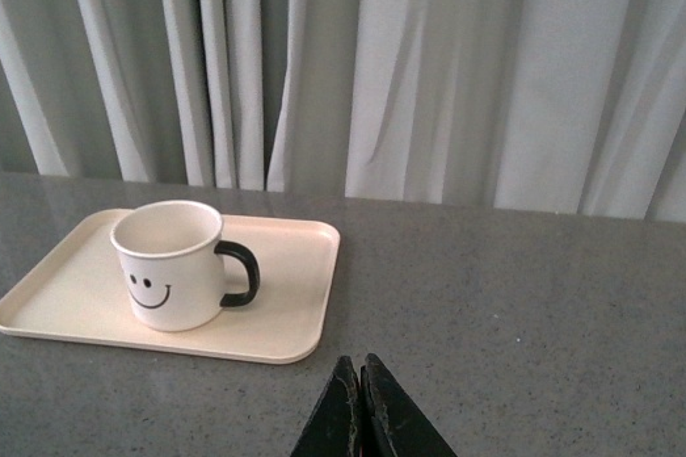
Query: Does the mug located at [182, 285] measure less than 9 inches from side to side?
Result: Yes
